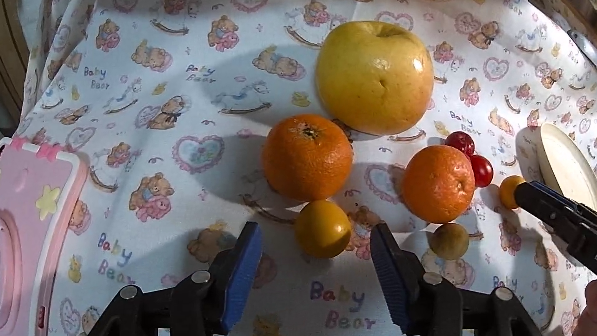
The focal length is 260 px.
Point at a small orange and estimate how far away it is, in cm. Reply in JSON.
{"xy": [307, 153], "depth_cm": 12.5}
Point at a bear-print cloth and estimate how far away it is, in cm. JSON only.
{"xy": [184, 63], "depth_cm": 21.0}
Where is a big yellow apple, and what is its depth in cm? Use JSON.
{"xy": [374, 70], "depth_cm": 14.1}
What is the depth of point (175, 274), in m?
0.11
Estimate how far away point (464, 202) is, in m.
0.13
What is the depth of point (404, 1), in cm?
18.1
